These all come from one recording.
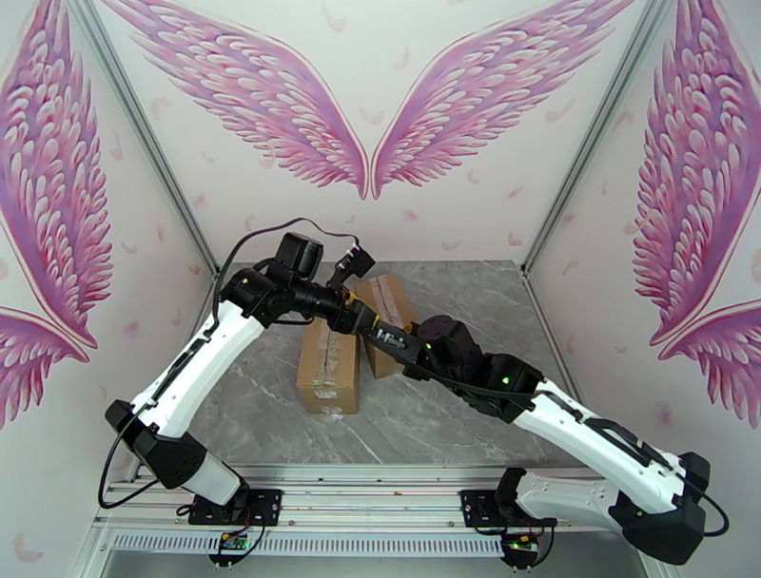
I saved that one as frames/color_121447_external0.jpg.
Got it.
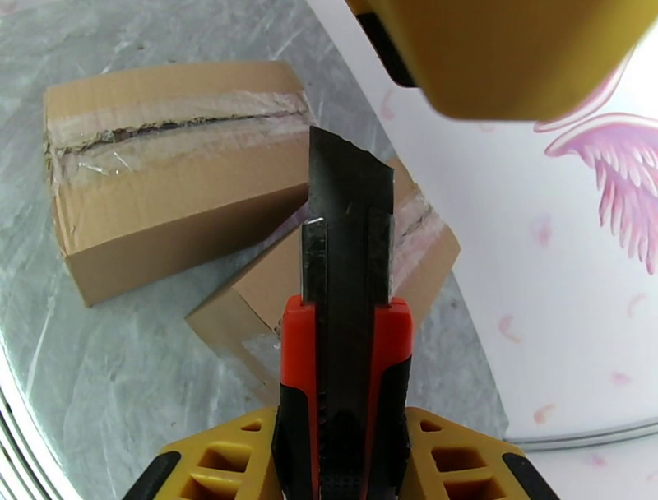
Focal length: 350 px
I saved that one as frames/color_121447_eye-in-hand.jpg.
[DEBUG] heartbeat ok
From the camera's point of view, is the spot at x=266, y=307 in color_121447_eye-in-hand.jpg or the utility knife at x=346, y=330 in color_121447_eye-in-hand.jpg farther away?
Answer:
the spot at x=266, y=307 in color_121447_eye-in-hand.jpg
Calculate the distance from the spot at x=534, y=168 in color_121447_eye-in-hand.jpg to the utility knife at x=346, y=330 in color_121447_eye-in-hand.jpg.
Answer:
around 0.546 m
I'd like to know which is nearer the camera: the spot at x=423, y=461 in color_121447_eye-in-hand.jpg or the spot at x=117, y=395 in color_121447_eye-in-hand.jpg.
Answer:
the spot at x=423, y=461 in color_121447_eye-in-hand.jpg
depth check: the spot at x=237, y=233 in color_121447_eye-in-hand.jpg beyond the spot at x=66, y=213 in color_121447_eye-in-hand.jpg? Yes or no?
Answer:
yes
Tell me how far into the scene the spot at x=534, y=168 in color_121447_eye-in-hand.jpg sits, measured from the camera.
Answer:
around 0.489 m
